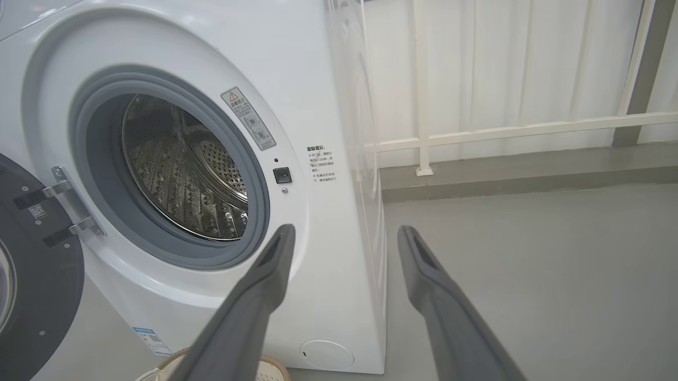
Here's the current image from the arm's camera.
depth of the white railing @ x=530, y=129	93 centimeters
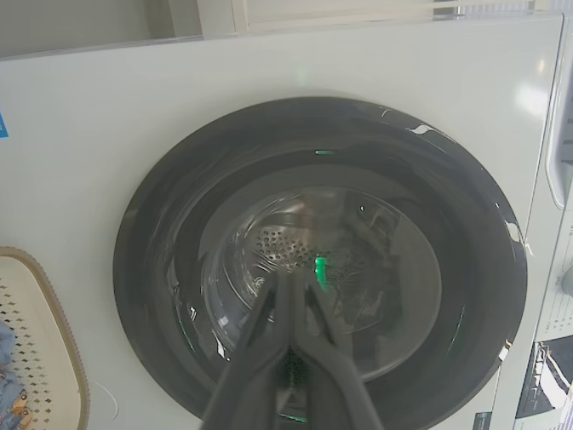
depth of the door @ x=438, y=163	39 centimeters
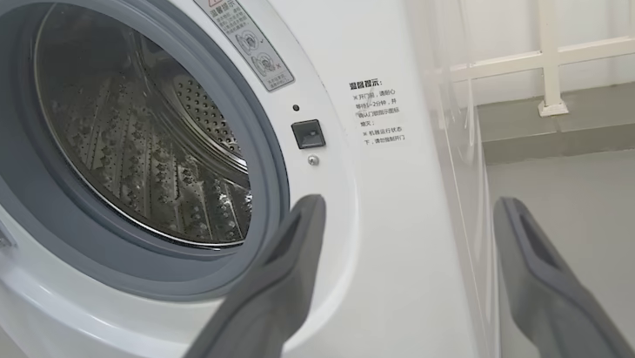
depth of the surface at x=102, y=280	49 centimeters
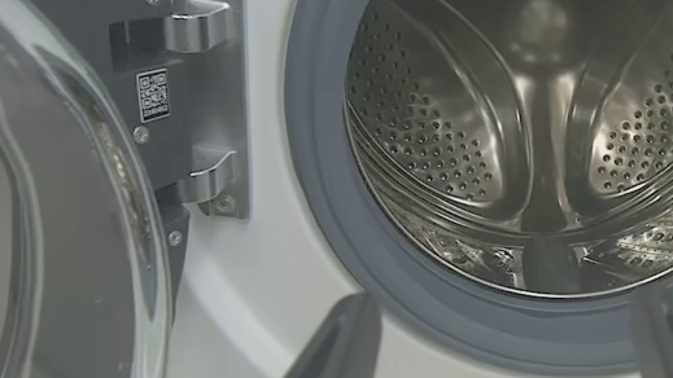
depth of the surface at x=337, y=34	31 centimeters
